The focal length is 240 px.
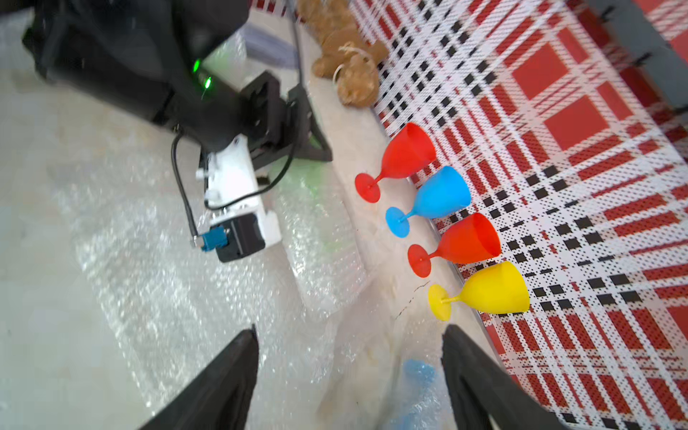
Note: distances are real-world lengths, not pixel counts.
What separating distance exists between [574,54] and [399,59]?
0.383 metres

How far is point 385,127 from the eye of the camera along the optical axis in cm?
76.1

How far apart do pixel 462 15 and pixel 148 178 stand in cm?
67.6

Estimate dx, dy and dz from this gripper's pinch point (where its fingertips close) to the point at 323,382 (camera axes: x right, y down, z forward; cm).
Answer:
(-3.3, 17.9, 25.2)

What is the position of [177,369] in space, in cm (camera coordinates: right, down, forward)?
(-18.8, 16.4, 26.8)

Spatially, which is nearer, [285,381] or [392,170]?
[285,381]

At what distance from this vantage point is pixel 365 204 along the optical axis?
0.550m

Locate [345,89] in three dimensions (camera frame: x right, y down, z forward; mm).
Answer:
(-1, -289, 612)

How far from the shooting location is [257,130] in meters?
0.201

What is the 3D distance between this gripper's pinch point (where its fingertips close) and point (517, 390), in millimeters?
55

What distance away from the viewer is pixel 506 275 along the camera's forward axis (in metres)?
0.434

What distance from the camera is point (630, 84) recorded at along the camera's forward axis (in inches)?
15.12

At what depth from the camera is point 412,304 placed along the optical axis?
1.665 ft

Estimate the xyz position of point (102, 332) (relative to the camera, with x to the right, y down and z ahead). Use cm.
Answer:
(-25.2, 11.7, 24.9)

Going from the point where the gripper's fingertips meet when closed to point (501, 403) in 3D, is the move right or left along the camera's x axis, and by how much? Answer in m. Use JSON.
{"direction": "right", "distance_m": 0.039}

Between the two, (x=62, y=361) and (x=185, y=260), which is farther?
(x=185, y=260)

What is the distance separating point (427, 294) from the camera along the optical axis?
54.2 cm

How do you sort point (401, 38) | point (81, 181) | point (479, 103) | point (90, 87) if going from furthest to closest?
1. point (401, 38)
2. point (479, 103)
3. point (81, 181)
4. point (90, 87)

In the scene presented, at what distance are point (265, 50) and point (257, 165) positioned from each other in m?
0.431

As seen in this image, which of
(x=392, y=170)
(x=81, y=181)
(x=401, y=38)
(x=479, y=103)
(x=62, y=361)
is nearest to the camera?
(x=62, y=361)

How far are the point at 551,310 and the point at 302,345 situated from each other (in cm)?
55.1

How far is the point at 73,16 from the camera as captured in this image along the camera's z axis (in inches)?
4.70

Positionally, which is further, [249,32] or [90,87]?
[249,32]

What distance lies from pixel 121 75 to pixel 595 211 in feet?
2.224

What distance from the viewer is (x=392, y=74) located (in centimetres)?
70.1

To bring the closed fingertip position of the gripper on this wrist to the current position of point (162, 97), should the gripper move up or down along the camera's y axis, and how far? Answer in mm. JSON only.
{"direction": "up", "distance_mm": 122}
